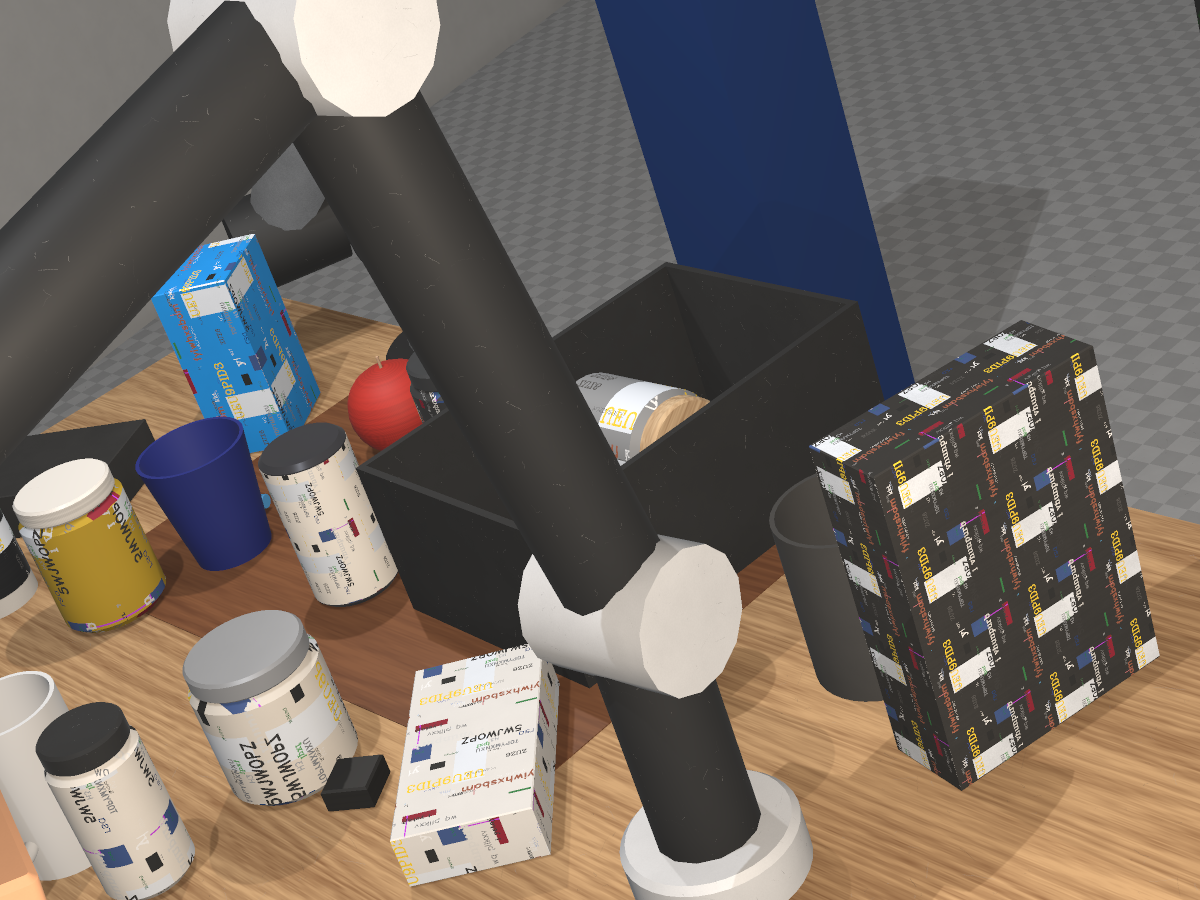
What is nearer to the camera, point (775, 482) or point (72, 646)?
point (775, 482)

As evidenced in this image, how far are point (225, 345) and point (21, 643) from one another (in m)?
0.295

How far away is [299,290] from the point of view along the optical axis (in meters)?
4.510

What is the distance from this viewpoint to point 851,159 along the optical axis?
2.892 metres

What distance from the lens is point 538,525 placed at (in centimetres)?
104.0

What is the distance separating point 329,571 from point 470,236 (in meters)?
0.633

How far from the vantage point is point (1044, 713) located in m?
1.207

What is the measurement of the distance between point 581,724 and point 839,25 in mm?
3779

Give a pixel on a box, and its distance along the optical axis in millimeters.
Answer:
(989, 549), 1150 millimeters

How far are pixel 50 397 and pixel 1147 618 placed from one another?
0.675 meters

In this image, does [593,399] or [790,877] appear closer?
[790,877]

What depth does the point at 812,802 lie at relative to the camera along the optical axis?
4.011 ft

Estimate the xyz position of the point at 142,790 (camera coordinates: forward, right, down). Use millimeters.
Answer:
(1304, -276, 205)

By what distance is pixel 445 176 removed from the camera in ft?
3.085

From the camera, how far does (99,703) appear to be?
1.318 meters

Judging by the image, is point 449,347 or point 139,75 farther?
point 139,75

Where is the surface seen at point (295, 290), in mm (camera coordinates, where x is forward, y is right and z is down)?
(4517, -636, -333)

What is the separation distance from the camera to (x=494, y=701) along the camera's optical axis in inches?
52.66
